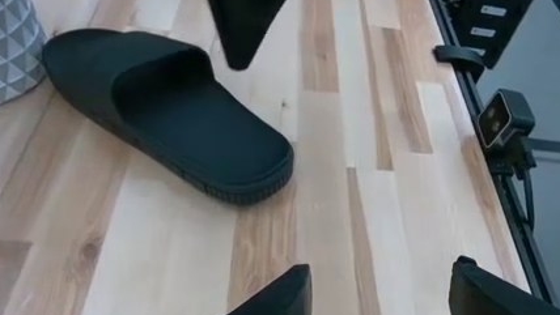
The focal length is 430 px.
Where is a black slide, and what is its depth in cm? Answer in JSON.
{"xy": [165, 111], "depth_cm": 33.7}
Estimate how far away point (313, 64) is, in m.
0.457
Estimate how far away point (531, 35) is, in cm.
251.7
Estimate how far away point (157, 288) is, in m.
0.281
